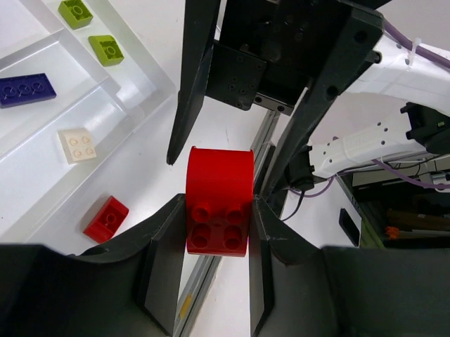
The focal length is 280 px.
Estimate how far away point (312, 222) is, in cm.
81.0
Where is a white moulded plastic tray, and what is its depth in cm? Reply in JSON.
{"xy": [108, 101], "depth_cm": 42.9}
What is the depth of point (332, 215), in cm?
92.8
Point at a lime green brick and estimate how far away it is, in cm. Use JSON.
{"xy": [107, 49], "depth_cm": 42.6}
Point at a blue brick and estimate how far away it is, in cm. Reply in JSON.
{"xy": [19, 90], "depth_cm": 33.3}
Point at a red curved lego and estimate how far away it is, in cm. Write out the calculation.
Location: (219, 180)
Endpoints: (215, 254), (222, 150)
Size in the image = √((222 − 215)² + (254 − 150)²) = 104 px
Physical size ≈ 5.3 cm
Depth = focal length × physical size / size in the image = 280 × 5.3 / 104 = 14.3 cm
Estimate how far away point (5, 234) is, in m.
0.301
